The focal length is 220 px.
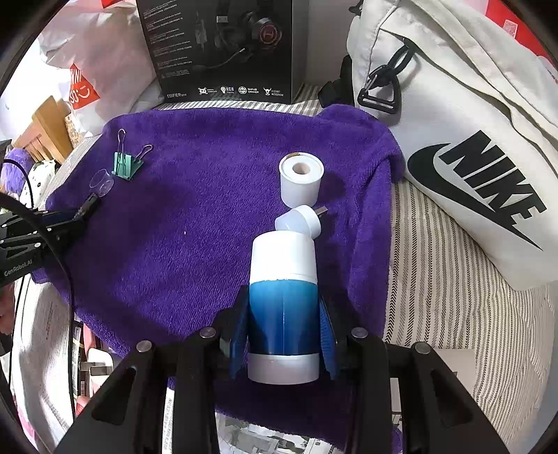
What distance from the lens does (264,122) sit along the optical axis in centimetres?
16.9

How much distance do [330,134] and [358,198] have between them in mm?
59

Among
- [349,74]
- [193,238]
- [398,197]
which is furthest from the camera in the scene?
[349,74]

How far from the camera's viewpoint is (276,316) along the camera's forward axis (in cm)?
9.1

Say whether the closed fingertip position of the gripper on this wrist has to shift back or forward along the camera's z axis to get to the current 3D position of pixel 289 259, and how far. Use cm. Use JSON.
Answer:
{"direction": "back", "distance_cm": 2.5}

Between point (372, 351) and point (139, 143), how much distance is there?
29.2 centimetres

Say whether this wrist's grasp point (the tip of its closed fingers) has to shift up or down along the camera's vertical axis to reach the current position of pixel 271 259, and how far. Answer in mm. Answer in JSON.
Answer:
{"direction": "up", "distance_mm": 26}

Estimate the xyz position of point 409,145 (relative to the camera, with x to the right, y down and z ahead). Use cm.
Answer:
(9.9, -7.2, 13.6)

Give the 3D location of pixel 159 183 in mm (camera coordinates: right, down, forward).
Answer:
(-117, -51, 173)

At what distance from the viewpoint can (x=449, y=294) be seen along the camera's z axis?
0.13 metres

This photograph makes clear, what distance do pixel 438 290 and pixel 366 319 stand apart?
86mm

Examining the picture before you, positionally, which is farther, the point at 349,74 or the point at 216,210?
the point at 349,74

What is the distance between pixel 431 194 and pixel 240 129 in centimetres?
18.2

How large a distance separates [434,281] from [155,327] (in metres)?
0.20

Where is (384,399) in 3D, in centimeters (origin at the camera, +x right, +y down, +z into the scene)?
(2.9, 4.7, 4.4)

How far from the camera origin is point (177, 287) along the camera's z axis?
130 mm

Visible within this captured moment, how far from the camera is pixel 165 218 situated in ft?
0.51

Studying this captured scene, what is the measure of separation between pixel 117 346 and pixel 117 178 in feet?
0.58

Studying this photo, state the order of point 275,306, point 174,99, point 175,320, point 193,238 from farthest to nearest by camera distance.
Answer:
point 174,99
point 193,238
point 175,320
point 275,306

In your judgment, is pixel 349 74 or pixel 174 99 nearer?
pixel 349 74

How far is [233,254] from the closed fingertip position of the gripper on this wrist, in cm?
4.4

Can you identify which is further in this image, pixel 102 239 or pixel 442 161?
pixel 102 239

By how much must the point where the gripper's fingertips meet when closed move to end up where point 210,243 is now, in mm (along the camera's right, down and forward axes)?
(-53, -32, 15)

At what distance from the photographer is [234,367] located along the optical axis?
68mm

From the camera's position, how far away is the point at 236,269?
13.5 centimetres

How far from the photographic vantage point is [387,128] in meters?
0.14

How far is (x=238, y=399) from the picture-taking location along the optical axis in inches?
3.79
